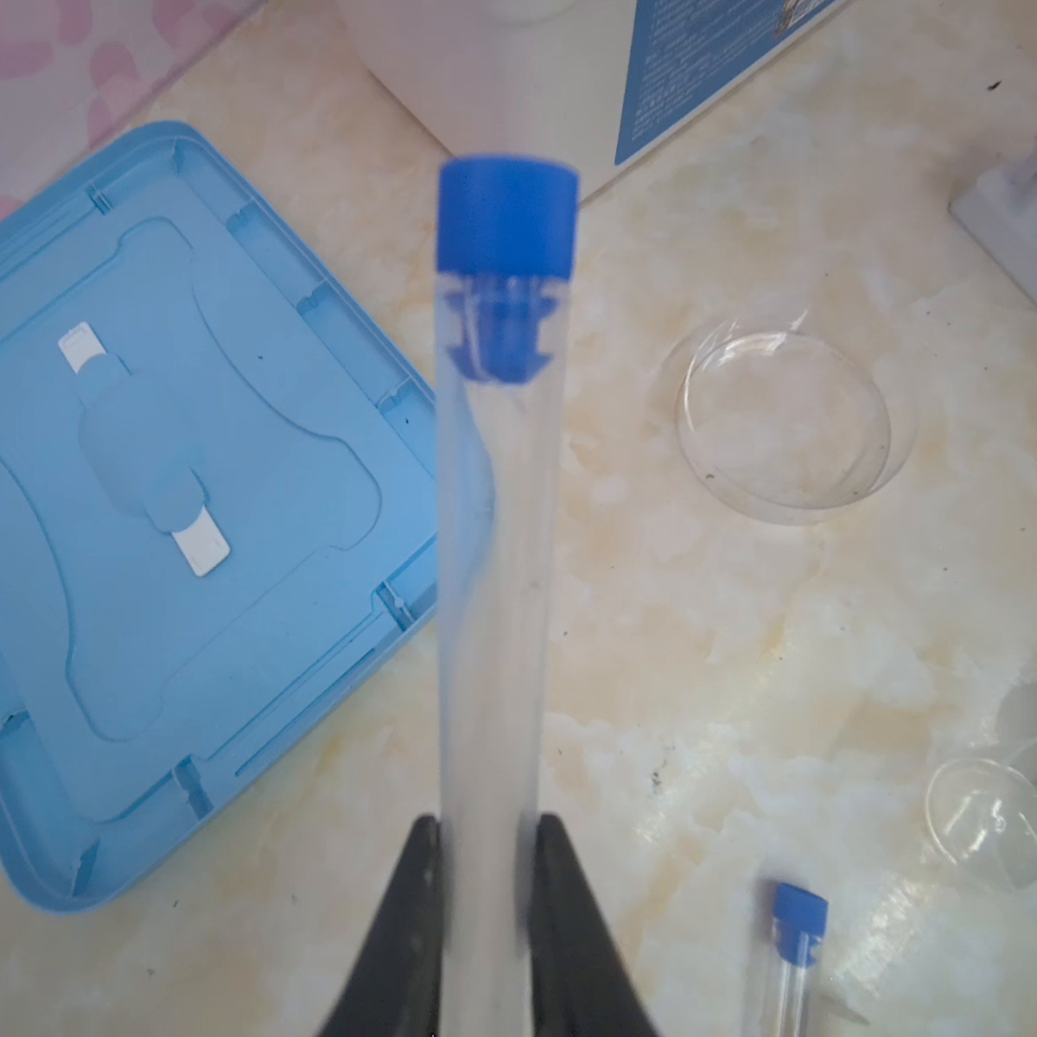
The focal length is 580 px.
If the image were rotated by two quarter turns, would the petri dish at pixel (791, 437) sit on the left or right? left
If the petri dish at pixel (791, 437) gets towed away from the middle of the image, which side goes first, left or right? right
